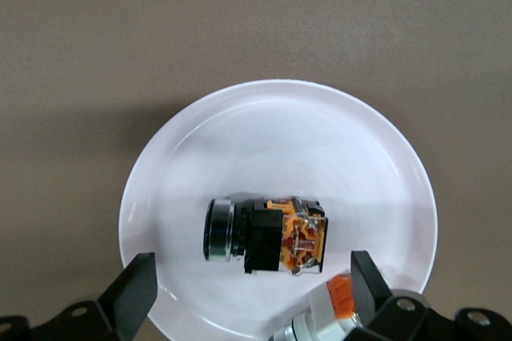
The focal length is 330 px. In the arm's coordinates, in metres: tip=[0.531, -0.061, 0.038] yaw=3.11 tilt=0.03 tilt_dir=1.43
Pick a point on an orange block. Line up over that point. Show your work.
Orange block: pixel (266, 235)
Spot straight below the gripper: (254, 245)
Offset right in the picture: about 0.007 m
Offset up in the picture: about 0.004 m
Picture right, in the arm's axes = (cos(yaw), sin(yaw)) = (cos(3.11), sin(3.11)) = (-1.000, 0.032)
Picture up, in the arm's axes = (-sin(yaw), cos(yaw)) = (-0.032, -1.000)
Move = offset right * picture right + offset up * picture up = 0.007 * (-1.000, 0.032) + 0.004 * (-0.032, -1.000) = (-0.007, -0.004) m
Target = tip + move = (0.531, -0.061) + (-0.007, -0.004) = (0.524, -0.065) m
Length of the move = sqrt((-0.007)^2 + (-0.004)^2) = 0.008 m
Lined up to begin with (within 0.02 m)? 0.008 < 0.02, so yes
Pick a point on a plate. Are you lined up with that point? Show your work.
Plate: pixel (282, 128)
Spot straight below the gripper: (254, 245)
Offset right in the picture: about 0.016 m
Offset up in the picture: about 0.060 m
Picture right, in the arm's axes = (cos(yaw), sin(yaw)) = (cos(3.11), sin(3.11)) = (-1.000, 0.032)
Picture up, in the arm's axes = (-sin(yaw), cos(yaw)) = (-0.032, -1.000)
Move = offset right * picture right + offset up * picture up = 0.016 * (-1.000, 0.032) + 0.060 * (-0.032, -1.000) = (-0.018, -0.059) m
Target = tip + move = (0.531, -0.061) + (-0.018, -0.059) = (0.513, -0.120) m
Length of the move = sqrt((-0.018)^2 + (-0.059)^2) = 0.062 m
Lined up (within 0.02 m)? 0.062 >= 0.02, so no
